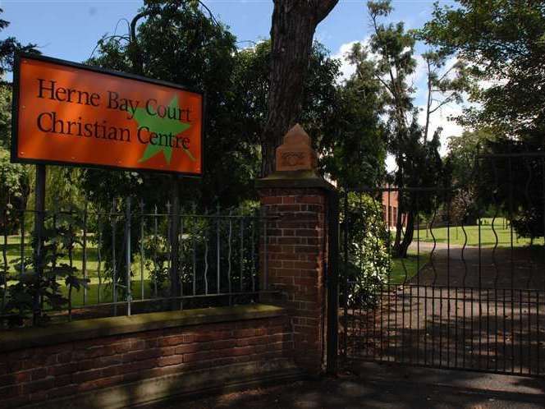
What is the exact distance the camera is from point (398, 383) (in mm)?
4723

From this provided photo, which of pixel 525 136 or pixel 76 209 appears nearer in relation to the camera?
pixel 76 209

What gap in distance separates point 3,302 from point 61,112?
5.07 ft

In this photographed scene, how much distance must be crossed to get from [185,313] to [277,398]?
3.77 feet

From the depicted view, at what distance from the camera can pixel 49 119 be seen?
12.2 ft

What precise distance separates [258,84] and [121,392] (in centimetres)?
773

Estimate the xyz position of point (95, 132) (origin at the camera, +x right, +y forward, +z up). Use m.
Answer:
(-1.53, 3.98, 0.62)

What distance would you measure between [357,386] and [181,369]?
1768 mm

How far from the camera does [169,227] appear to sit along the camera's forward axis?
15.7 ft

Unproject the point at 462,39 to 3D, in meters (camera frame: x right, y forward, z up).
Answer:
(6.13, 14.90, 5.31)

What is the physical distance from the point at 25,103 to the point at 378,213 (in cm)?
657

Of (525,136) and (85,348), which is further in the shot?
(525,136)

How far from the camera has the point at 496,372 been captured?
4.54 m

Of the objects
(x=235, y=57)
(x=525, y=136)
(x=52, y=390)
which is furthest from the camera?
(x=525, y=136)

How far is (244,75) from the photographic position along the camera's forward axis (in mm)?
9926

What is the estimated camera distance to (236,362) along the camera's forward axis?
4365 millimetres

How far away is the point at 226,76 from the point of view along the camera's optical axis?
893cm

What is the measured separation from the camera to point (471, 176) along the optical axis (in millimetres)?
4747

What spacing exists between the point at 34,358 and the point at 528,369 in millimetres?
4585

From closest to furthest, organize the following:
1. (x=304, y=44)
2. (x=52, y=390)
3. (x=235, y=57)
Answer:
(x=52, y=390), (x=304, y=44), (x=235, y=57)

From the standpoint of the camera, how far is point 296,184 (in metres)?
4.66

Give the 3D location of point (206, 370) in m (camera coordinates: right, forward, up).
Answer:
(-0.60, 4.18, -1.51)

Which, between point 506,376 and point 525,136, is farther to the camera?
point 525,136
